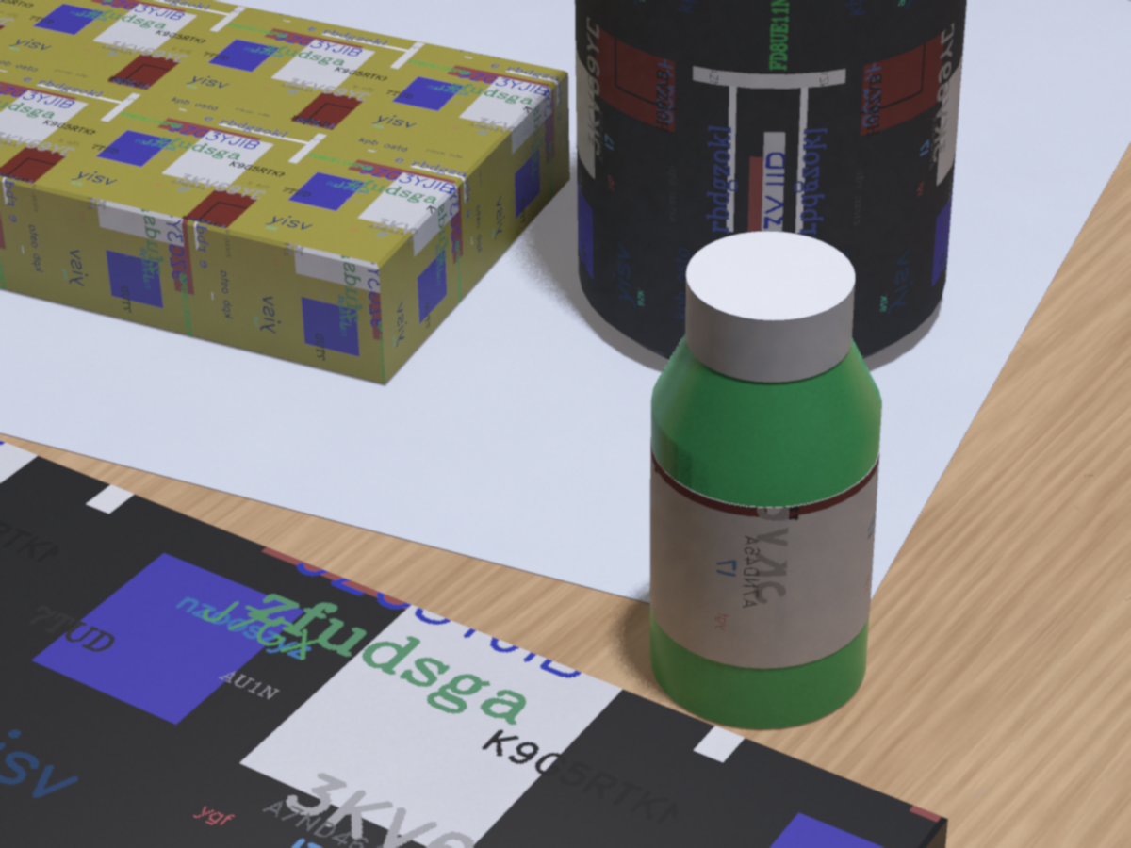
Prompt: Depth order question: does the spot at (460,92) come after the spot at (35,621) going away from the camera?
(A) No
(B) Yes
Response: B

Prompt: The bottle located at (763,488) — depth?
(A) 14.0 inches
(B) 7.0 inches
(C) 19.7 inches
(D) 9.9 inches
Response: C

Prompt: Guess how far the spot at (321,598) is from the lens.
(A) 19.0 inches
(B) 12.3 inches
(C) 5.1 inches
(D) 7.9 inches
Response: A

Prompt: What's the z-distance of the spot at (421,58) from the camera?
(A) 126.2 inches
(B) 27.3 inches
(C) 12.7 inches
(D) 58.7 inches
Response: B

